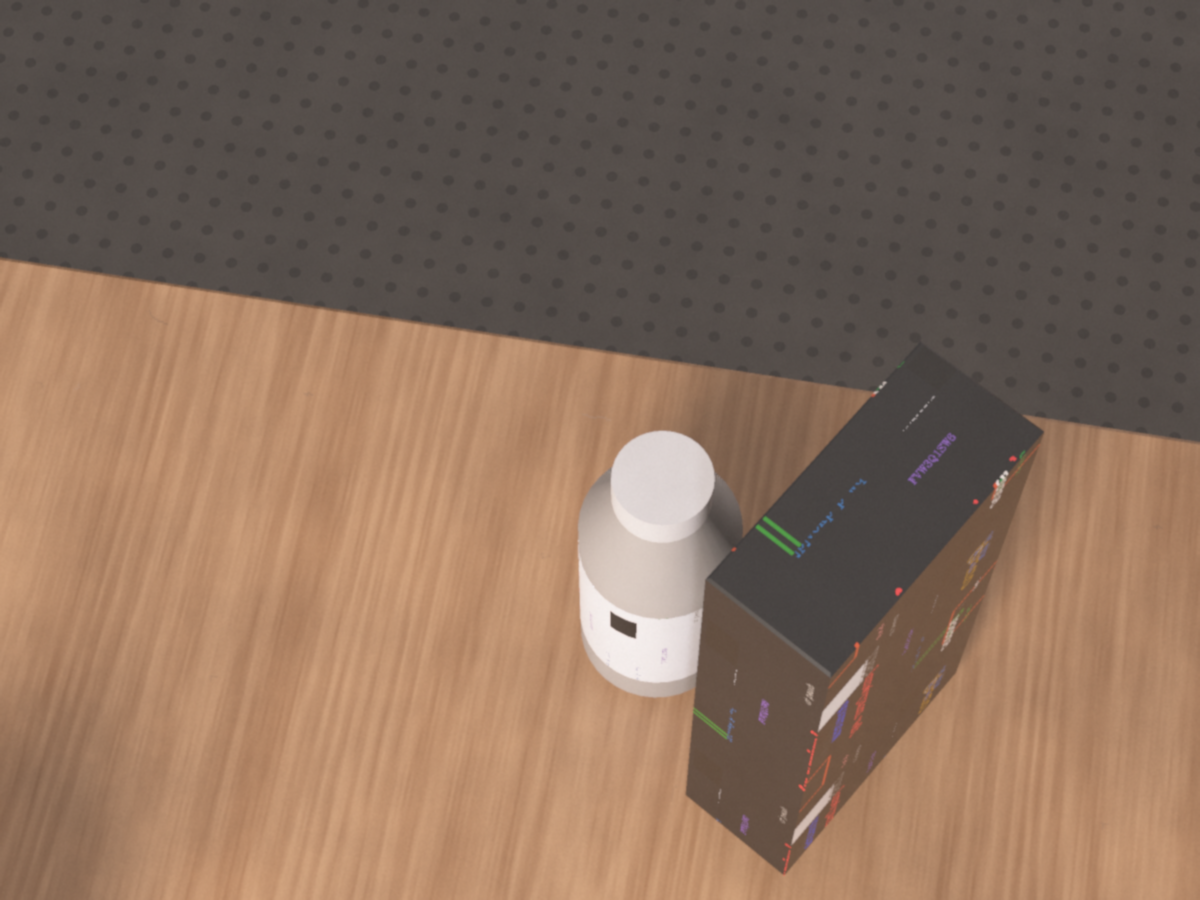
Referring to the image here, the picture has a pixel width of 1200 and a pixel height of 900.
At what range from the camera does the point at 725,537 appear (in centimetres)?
76.2

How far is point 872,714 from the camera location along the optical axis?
74.4cm

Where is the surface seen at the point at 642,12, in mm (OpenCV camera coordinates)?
(33, -339, 1974)

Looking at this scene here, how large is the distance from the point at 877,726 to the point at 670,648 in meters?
0.07

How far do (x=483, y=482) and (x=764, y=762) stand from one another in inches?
7.08

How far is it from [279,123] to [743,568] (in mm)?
1339

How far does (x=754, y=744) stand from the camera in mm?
730

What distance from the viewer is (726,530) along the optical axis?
0.76 m

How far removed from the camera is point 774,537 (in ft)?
2.16

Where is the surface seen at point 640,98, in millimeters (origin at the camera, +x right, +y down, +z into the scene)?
(31, -268, 1942)

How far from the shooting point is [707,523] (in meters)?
0.75

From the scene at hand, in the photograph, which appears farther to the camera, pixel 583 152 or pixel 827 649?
pixel 583 152

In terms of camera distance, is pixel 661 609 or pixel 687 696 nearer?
pixel 661 609

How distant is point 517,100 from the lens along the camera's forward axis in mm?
1942

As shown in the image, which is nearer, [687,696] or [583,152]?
[687,696]

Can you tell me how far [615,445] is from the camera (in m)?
0.88

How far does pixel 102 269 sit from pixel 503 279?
0.973 feet
